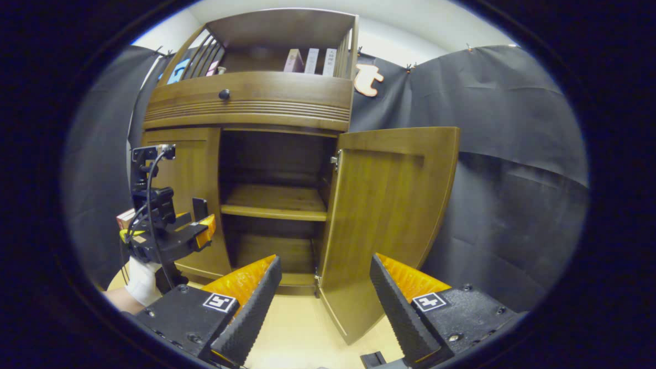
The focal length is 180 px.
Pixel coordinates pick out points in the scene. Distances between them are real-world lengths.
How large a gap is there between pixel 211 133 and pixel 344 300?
51.4 cm

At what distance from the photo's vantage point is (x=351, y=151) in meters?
0.324

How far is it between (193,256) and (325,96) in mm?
624

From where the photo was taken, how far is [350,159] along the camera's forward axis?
0.328m

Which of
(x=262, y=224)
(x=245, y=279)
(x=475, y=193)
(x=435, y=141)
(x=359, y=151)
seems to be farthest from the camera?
(x=262, y=224)

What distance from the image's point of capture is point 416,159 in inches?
6.62

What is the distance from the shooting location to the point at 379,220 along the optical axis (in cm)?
22.8

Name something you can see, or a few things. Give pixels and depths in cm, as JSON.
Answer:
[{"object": "wooden shoe cabinet", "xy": [256, 100], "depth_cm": 32.3}, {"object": "round knob", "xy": [224, 94], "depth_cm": 29.0}, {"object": "bare shelf", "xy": [273, 205], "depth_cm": 46.6}]

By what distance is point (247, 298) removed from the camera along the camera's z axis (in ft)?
0.245

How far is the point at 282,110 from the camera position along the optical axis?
33.9 centimetres

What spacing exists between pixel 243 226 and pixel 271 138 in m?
0.492

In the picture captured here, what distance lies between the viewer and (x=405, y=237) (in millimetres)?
174

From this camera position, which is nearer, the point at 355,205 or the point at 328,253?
the point at 355,205

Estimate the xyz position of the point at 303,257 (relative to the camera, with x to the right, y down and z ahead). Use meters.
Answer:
(-0.101, 0.336, 0.657)

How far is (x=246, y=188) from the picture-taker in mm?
590

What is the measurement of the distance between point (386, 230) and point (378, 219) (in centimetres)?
2.5

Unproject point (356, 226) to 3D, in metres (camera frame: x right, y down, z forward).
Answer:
(0.049, 0.081, 0.292)

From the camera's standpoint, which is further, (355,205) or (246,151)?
(246,151)
